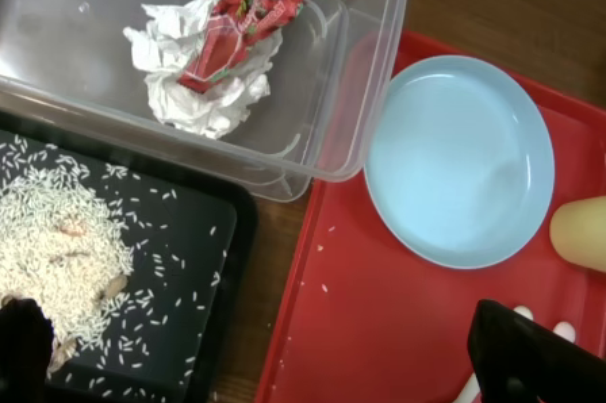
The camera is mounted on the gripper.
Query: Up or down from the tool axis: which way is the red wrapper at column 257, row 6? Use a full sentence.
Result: In the gripper frame, pointing straight at the red wrapper at column 257, row 6 requires the gripper to move up.
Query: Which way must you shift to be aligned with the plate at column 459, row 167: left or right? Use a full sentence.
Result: The lateral correction needed for the plate at column 459, row 167 is to the right.
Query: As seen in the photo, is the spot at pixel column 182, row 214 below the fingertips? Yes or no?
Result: No.
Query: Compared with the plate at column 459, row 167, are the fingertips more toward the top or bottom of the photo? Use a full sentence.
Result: The fingertips are closer to the bottom edge than the plate at column 459, row 167.
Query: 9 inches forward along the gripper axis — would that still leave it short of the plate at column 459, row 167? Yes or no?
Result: yes
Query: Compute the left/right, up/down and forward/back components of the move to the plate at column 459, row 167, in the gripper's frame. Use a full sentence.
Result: In the end effector's frame, the offset from the fingertips to the plate at column 459, row 167 is 7.1 inches to the right, 4.0 inches down and 11.2 inches forward.
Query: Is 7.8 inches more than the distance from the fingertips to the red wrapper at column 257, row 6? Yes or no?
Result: no
